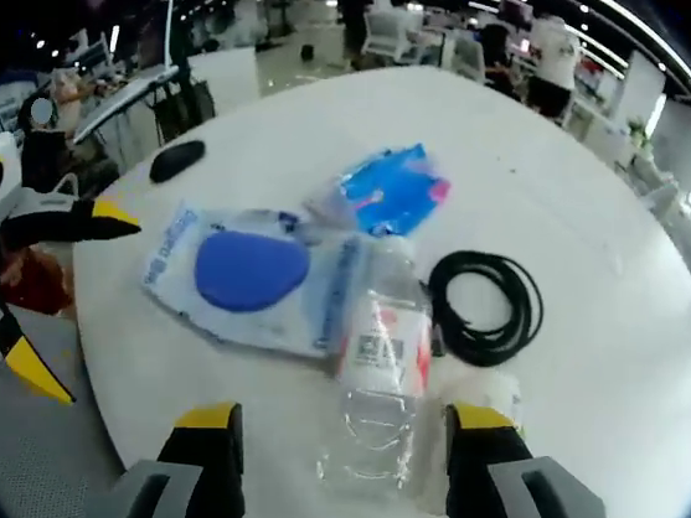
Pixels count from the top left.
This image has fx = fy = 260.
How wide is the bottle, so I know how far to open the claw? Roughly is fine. 5 cm
